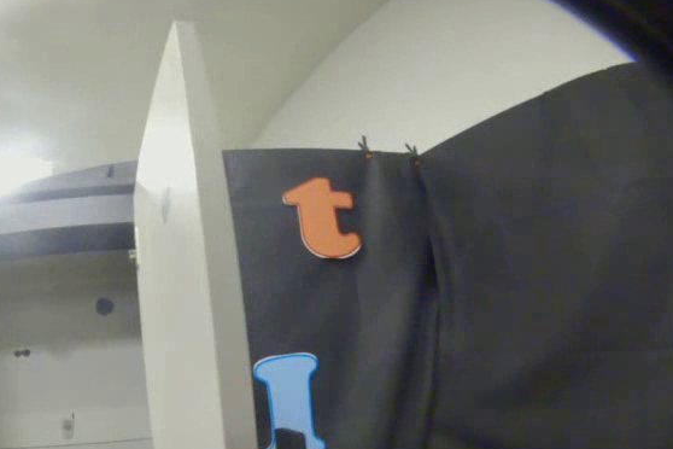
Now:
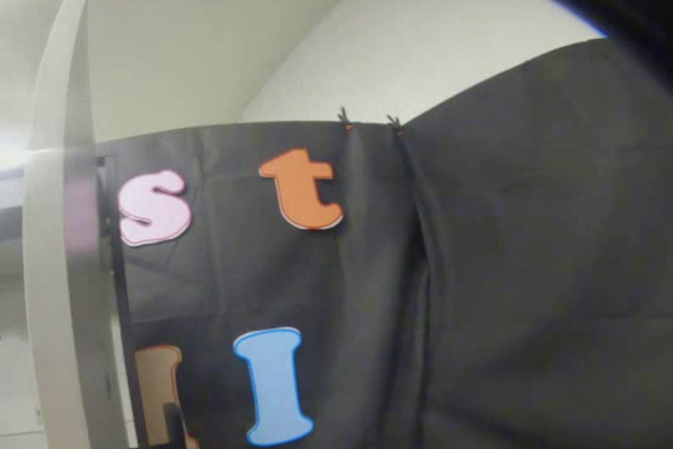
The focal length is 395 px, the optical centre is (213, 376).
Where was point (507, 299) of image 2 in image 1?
[512, 330]
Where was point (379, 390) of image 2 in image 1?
[388, 413]
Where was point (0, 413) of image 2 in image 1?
[29, 426]
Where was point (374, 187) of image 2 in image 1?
[391, 217]
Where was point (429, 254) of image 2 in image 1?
[441, 284]
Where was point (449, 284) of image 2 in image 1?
[458, 313]
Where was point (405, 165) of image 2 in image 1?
[421, 196]
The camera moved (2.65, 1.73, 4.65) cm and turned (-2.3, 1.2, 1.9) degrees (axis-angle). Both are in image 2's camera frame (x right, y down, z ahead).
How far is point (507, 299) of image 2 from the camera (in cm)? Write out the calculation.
Same point in image 1: (512, 330)
Lens distortion: too large to triangulate
Depth by eye ≈ 59.4 cm
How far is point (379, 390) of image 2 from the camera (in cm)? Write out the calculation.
Same point in image 1: (388, 413)
Lens distortion: too large to triangulate
Depth by eye ≈ 85.2 cm
